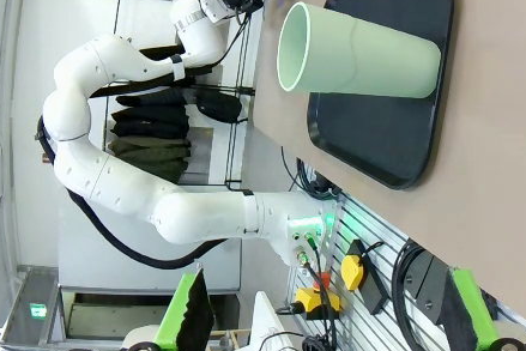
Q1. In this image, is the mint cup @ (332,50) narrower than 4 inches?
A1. Yes

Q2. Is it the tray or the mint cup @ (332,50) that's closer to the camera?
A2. mint cup

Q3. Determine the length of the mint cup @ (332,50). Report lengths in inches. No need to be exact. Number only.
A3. 7

